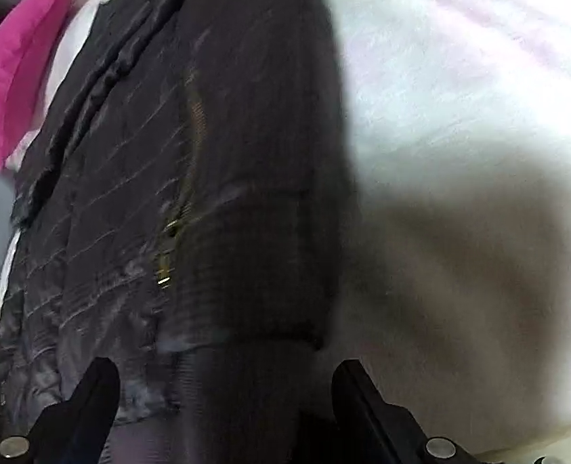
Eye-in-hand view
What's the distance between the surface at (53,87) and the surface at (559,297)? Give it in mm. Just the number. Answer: 823
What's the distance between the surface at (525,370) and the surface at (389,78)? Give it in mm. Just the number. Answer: 109
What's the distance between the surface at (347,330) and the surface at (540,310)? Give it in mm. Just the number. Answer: 63
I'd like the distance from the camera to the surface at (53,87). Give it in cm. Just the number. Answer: 67.1
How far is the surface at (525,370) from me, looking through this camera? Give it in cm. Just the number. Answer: 10.1
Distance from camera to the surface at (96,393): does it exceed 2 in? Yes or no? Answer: yes
